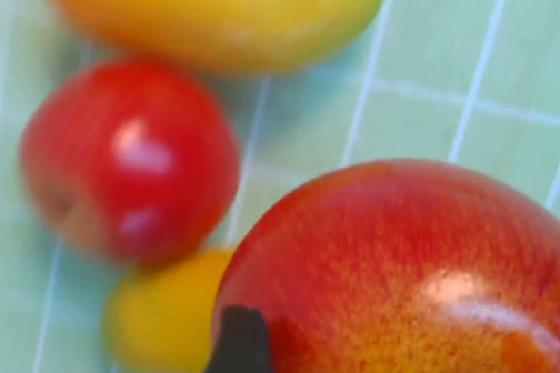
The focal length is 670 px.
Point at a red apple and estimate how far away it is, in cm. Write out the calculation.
Position in the image: (129, 153)
Endpoints: (59, 89), (206, 235)
Size in the image = √((206 - 59)² + (235 - 89)²) = 207 px
Physical size ≈ 7.4 cm
Distance = focal length × physical size / size in the image = 670 × 7.4 / 207 = 24.0 cm
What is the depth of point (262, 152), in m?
0.285
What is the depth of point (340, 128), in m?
0.275
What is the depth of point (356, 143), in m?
0.276
